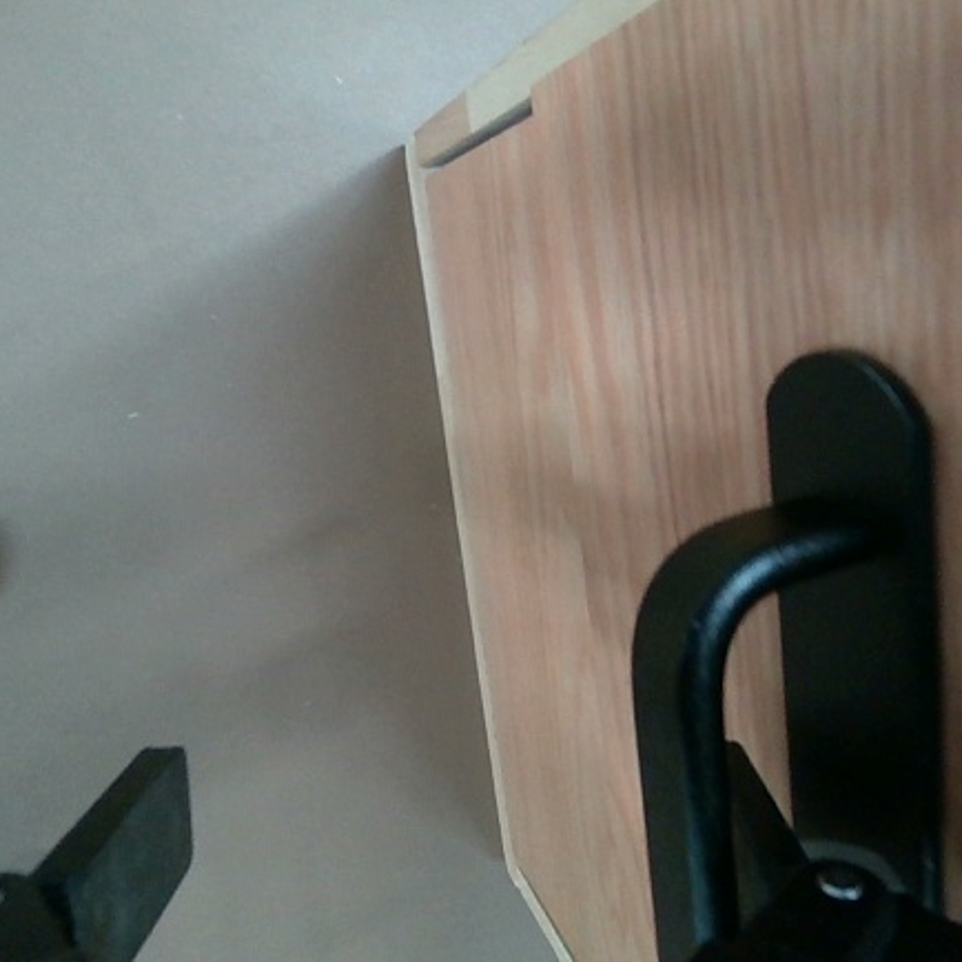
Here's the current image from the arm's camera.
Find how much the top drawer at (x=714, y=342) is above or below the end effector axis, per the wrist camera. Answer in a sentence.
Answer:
Nudge it 7.0 cm up.
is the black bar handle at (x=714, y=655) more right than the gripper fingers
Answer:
yes
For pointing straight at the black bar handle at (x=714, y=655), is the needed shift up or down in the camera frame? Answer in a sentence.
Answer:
The gripper should go up.
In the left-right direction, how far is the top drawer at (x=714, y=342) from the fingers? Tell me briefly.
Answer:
5.3 cm to the right, roughly.
